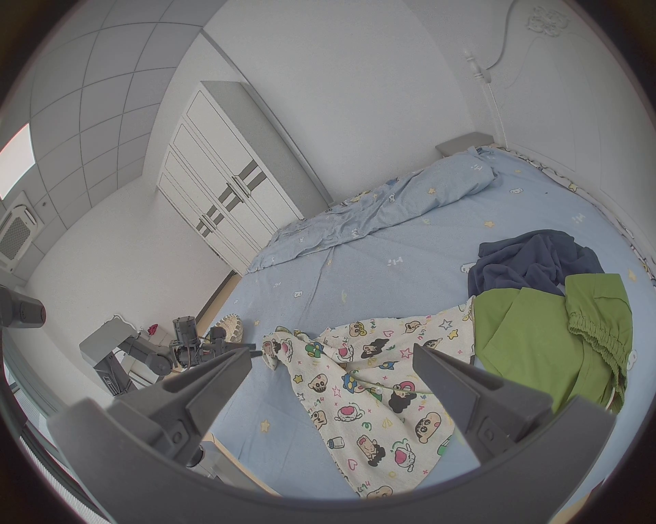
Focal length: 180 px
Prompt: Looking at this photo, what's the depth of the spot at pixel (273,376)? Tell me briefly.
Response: The spot at pixel (273,376) is at a depth of 0.46 metres.

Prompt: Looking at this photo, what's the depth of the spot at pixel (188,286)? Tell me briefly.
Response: The spot at pixel (188,286) is at a depth of 2.70 metres.

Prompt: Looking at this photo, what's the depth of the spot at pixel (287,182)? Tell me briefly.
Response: The spot at pixel (287,182) is at a depth of 1.42 metres.

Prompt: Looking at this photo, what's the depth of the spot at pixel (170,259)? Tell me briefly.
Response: The spot at pixel (170,259) is at a depth of 2.49 metres.

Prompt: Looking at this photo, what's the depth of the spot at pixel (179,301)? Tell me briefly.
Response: The spot at pixel (179,301) is at a depth of 2.52 metres.

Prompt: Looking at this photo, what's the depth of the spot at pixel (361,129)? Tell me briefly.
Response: The spot at pixel (361,129) is at a depth of 1.29 metres.

